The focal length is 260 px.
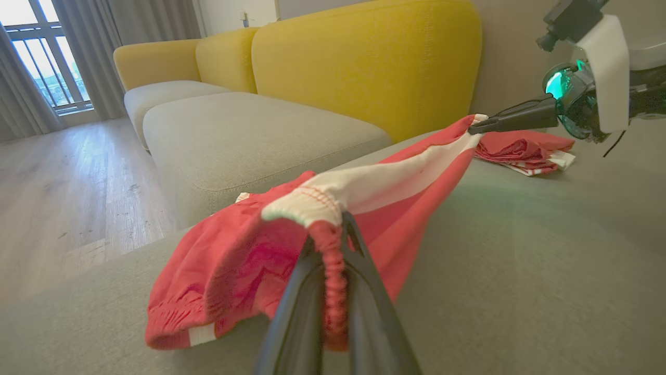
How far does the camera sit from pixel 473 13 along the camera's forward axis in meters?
0.683

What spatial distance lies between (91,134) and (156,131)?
2.015 m

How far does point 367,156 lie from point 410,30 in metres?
0.397

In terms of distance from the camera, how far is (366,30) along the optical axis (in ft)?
2.439

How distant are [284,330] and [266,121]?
0.756m

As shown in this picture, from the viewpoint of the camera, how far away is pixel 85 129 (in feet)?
7.671

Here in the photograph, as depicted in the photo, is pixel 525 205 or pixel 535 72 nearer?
pixel 525 205

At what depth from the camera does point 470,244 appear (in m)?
0.244

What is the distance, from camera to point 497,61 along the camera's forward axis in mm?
750

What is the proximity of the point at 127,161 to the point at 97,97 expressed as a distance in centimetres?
173.5

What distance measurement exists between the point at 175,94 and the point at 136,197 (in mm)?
639

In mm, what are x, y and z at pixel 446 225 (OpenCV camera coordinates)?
(120, 29, 268)

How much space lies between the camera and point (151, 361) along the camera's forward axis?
0.549 ft

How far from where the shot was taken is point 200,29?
2809 mm

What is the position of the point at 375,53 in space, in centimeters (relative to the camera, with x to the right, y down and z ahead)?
(12.5, -42.3, 73.5)

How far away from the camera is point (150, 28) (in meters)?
2.582

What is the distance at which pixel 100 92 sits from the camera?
253.7cm

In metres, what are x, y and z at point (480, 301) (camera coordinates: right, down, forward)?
(0.114, 0.080, 0.193)

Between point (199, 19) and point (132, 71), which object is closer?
point (132, 71)

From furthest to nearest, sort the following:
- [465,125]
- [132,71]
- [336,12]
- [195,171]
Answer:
1. [132,71]
2. [336,12]
3. [195,171]
4. [465,125]

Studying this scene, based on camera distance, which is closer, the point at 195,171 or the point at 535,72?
the point at 195,171

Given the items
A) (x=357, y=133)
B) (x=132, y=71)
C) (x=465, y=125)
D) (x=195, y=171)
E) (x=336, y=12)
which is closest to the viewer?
(x=465, y=125)

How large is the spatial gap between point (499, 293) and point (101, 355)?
30.1 cm
